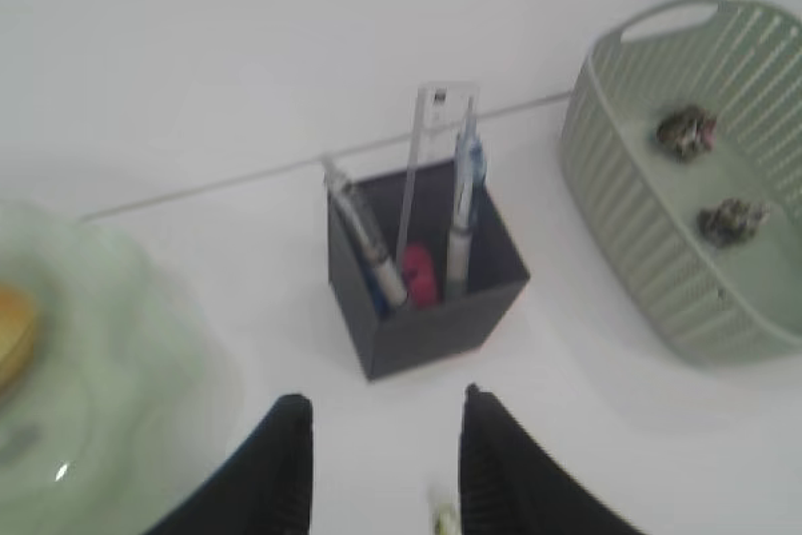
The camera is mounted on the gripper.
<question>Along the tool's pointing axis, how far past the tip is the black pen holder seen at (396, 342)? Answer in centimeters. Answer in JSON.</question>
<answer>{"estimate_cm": 17.3}</answer>
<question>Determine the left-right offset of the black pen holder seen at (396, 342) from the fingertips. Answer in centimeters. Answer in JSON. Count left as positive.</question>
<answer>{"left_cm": -0.6}</answer>
